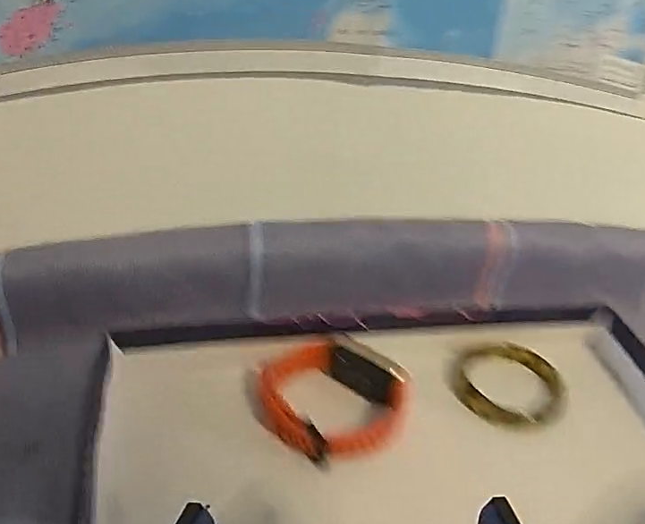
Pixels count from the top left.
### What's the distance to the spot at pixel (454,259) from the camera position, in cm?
Around 36.0cm.

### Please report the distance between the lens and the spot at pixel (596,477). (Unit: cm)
Around 23.1cm.

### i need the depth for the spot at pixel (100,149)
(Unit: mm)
Around 300mm.

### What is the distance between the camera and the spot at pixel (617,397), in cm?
Around 28.2cm.

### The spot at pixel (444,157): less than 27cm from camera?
No.

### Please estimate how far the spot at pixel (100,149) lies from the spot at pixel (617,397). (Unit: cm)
Around 33.4cm.

